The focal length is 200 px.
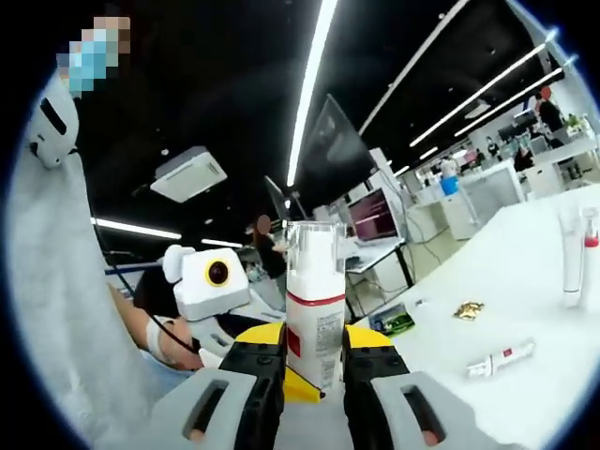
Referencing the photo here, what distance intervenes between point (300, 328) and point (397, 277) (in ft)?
7.28

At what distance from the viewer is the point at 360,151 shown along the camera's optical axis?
647 mm

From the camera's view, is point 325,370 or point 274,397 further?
point 325,370

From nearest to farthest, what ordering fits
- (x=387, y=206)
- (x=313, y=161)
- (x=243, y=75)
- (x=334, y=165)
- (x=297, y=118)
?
(x=387, y=206), (x=334, y=165), (x=313, y=161), (x=243, y=75), (x=297, y=118)

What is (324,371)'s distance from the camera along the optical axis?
0.10 metres

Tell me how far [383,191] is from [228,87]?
2.02 metres

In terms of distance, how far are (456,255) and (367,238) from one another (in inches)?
18.50

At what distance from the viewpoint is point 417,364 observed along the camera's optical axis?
0.28 m

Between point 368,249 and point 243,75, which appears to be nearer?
point 368,249

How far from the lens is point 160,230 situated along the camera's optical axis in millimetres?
3322

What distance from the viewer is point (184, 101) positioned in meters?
1.41

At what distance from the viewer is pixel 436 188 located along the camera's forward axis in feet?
8.96

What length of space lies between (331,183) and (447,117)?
508.2 centimetres

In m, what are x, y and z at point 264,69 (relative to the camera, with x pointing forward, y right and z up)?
(1.531, -0.514, 1.772)

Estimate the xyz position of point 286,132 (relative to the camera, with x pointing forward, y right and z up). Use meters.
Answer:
(2.792, -0.412, 1.599)

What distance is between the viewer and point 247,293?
19.1 centimetres

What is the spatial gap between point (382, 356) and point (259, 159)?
11.527ft

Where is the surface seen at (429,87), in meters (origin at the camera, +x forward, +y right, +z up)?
(2.485, 2.222, 2.801)

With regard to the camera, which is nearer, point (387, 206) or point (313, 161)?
point (387, 206)

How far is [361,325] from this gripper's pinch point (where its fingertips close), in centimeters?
47.7

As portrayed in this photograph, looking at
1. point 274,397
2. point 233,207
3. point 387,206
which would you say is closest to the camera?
point 274,397

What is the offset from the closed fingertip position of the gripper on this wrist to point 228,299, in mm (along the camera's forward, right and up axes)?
(44, -93, -7)

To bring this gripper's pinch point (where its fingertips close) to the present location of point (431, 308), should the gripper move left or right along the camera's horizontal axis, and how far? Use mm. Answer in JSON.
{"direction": "right", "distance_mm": 298}

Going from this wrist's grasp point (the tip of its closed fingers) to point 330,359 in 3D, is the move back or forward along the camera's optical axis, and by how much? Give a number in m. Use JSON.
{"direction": "back", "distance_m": 0.029}

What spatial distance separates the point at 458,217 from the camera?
233.5 cm

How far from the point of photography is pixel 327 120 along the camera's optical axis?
729mm

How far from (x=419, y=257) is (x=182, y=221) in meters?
4.79
